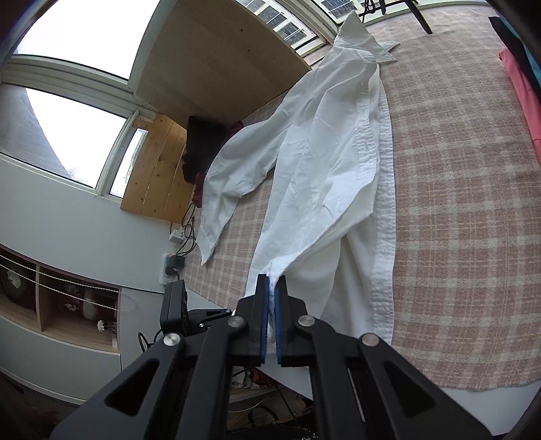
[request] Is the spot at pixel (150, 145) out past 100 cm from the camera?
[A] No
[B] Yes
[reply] [A] No
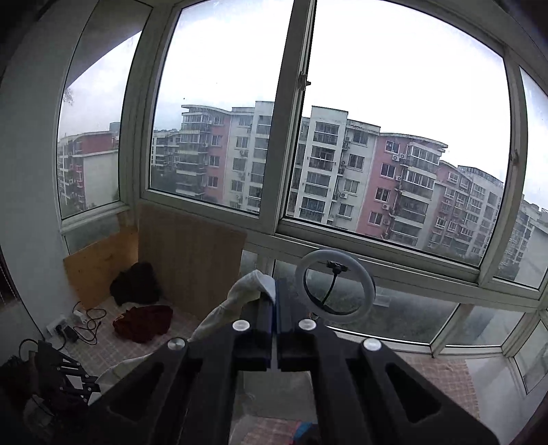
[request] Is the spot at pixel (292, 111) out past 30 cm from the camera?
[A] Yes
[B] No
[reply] [A] Yes
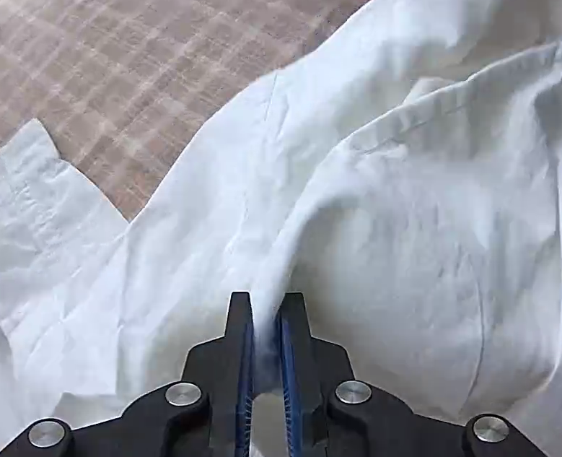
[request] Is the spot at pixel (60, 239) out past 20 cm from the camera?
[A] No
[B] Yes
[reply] [B] Yes
